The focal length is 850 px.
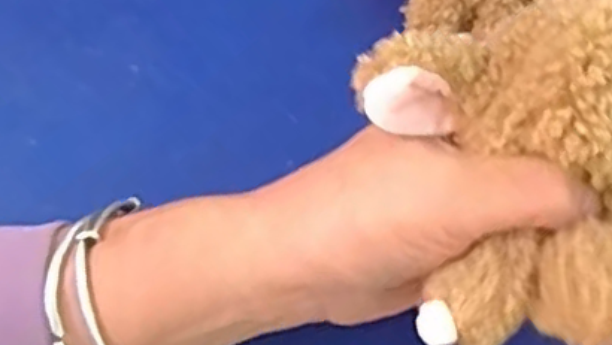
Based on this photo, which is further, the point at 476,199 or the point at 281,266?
the point at 281,266

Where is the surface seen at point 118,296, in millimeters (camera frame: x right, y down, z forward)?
(-62, 41, 292)

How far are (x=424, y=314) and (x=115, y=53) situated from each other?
0.753ft

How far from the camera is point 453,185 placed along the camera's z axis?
0.838 feet

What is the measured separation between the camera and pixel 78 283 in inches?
11.67

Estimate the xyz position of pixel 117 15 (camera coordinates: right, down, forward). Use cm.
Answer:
(-9.4, -7.8, 43.1)

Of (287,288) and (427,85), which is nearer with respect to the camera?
(427,85)

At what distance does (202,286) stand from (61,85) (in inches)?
6.57

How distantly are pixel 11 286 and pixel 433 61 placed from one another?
0.531 ft

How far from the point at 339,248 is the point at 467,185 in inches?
1.79

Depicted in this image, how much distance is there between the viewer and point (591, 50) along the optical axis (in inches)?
9.14

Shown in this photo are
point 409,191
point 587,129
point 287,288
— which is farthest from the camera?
point 287,288

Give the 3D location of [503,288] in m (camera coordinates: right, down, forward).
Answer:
(0.060, 0.036, 0.256)

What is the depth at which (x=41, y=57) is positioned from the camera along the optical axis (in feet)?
1.378

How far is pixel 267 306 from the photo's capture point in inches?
11.52

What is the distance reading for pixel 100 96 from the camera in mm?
410

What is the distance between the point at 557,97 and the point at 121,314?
15.9 centimetres

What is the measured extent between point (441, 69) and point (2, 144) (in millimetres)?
231

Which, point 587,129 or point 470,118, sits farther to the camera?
point 470,118

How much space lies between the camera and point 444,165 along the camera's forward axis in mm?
257

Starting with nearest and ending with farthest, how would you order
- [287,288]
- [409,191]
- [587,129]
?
[587,129] → [409,191] → [287,288]

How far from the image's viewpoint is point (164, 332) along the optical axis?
0.981ft

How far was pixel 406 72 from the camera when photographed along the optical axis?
0.837 ft
